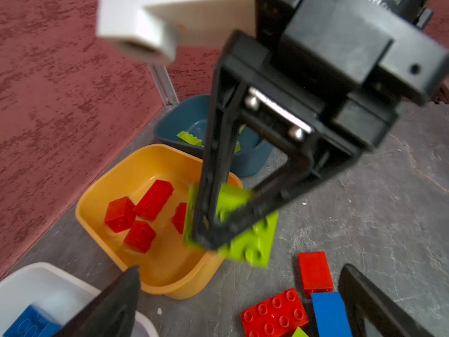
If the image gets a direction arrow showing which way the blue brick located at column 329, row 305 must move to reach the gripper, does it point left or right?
left
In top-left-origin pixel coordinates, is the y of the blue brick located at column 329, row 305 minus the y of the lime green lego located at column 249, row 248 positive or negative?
positive
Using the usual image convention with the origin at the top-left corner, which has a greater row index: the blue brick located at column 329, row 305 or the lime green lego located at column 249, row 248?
the blue brick
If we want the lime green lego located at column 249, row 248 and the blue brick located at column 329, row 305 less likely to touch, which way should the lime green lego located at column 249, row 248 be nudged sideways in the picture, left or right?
left
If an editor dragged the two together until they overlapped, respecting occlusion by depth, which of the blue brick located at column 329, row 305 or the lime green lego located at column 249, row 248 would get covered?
the blue brick
